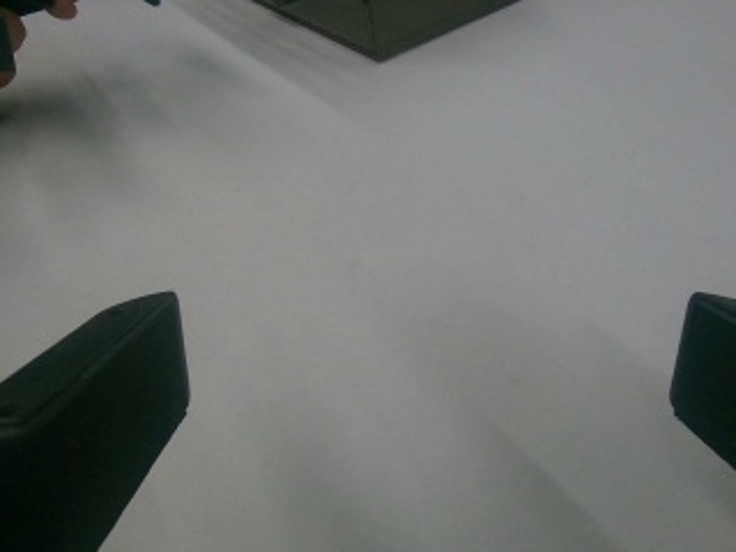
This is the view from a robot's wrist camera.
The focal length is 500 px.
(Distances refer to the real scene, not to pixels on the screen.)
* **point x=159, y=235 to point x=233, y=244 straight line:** 3.5cm
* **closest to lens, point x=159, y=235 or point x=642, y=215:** Point x=642, y=215
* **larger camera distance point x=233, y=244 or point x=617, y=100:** Point x=617, y=100
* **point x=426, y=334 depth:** 15.5cm
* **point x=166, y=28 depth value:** 38.5cm
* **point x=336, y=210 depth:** 20.4cm
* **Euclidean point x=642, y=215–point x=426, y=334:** 9.3cm
